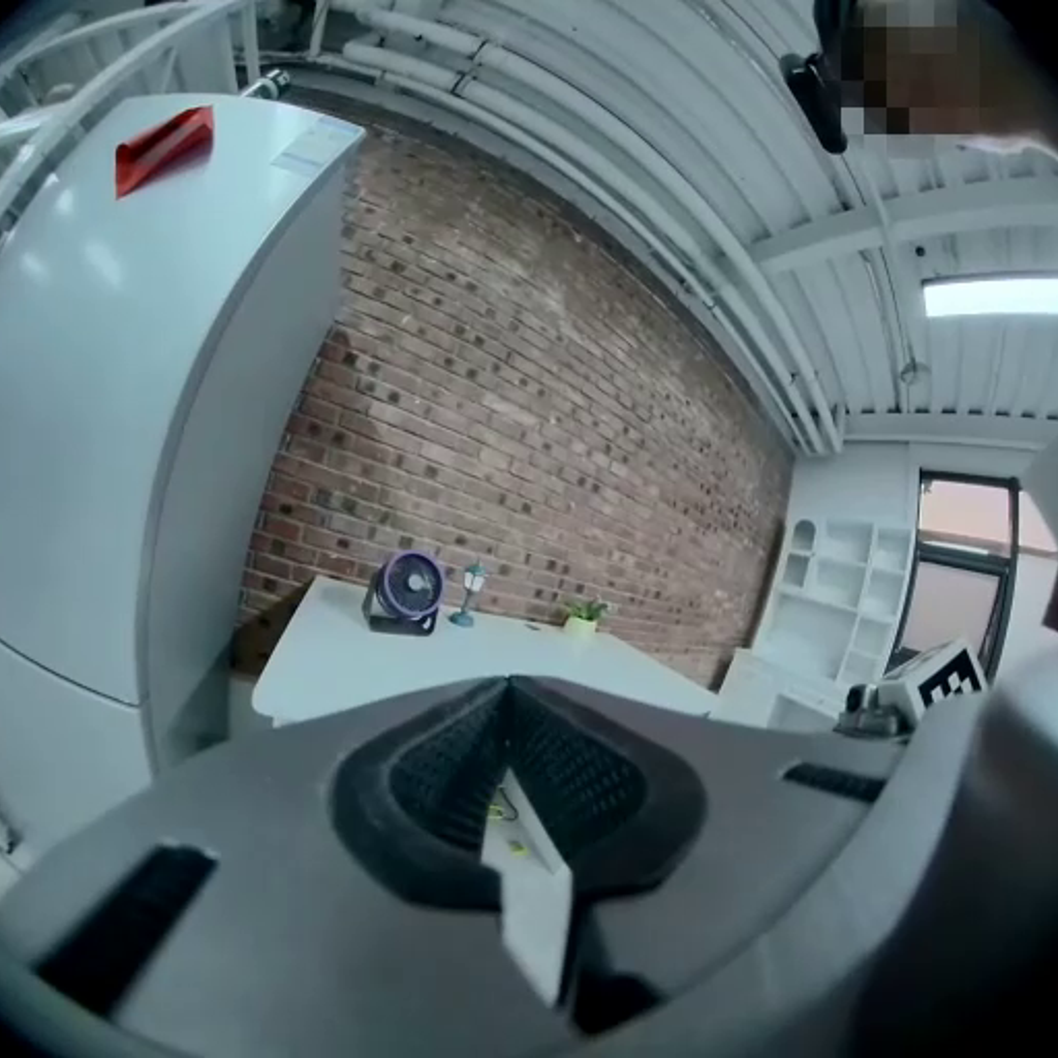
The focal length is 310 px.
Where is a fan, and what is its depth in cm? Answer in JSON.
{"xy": [408, 589], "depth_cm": 66.1}
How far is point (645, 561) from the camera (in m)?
1.420
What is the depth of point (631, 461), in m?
1.294
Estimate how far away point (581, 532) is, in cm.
122.2
